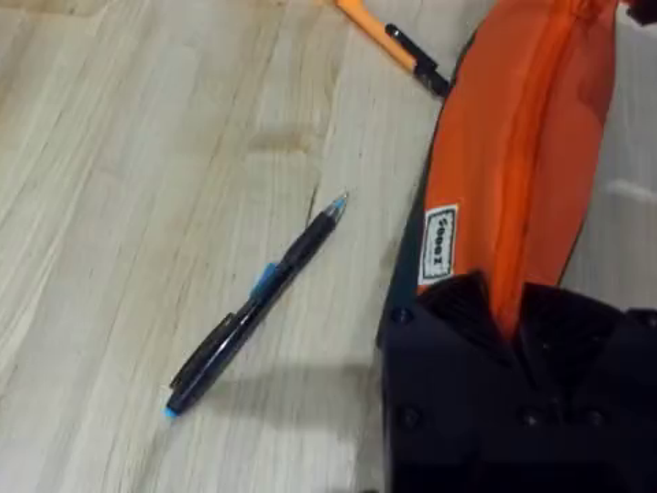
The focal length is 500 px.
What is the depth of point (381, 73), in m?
0.319
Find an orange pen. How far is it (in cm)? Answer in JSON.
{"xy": [388, 33], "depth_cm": 32.0}
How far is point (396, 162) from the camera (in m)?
0.297
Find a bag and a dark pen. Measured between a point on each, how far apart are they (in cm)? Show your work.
Bag: at (523, 151), depth ≈ 18.7 cm
Dark pen: at (253, 304), depth ≈ 26.0 cm
Gap across the image ≈ 13.6 cm
Depth gap = 26.0 - 18.7 = 7.3 cm
Straight-line distance = √(gap across the image² + depth gap²) = √(13.6² + 7.3²) = 15.4 cm
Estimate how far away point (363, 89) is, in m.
0.315
